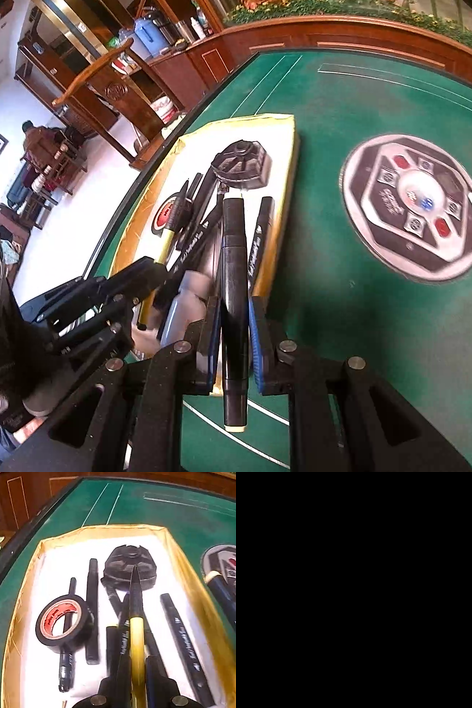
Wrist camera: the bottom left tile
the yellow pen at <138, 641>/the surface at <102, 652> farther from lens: The surface at <102, 652>.
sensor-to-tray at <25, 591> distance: 0.211 m.
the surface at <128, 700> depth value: 0.080 m.
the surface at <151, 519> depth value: 0.393 m.
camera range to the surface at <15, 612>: 0.180 m.
